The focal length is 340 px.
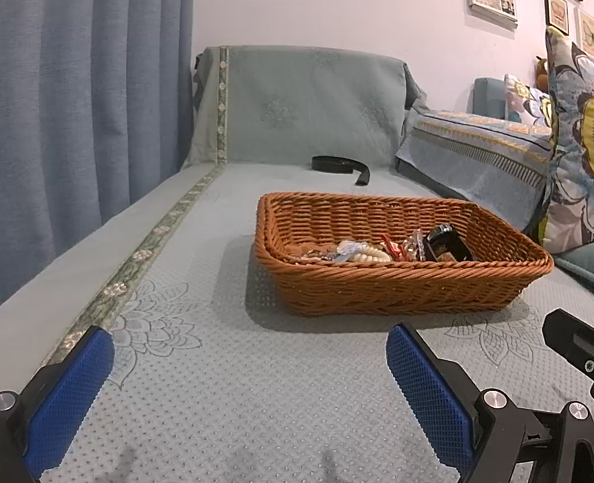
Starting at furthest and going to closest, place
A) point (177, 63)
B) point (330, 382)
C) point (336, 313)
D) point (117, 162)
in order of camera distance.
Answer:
point (177, 63) → point (117, 162) → point (336, 313) → point (330, 382)

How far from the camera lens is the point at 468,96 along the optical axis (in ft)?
4.36

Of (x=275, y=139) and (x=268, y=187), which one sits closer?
(x=268, y=187)

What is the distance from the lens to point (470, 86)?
131.2 centimetres

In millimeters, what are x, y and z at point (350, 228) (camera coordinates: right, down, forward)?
(64, -15, 409)

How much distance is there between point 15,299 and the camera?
0.28 metres

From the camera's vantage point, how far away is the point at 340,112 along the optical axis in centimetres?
114.7

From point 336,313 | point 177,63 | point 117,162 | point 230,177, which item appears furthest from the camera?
point 177,63

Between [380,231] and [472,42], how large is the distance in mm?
1408

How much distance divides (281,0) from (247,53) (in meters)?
0.32

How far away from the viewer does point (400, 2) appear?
1.16 meters

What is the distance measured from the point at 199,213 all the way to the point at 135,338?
32.1 cm

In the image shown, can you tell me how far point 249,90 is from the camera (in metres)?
1.12

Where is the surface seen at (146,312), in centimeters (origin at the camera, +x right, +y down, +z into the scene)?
(-12.9, 6.3, 27.3)

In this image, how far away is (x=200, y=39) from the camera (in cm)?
116.9

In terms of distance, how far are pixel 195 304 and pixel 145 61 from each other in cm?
71.7

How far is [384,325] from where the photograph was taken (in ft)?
0.91

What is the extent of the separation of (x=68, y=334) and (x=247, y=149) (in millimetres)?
989

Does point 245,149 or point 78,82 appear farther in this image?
point 245,149

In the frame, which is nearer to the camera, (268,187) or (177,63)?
(268,187)

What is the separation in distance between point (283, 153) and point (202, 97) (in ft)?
1.16

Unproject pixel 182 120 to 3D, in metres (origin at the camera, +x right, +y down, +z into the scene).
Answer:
(-0.412, -0.444, 1.155)

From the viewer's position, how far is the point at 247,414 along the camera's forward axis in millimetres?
184
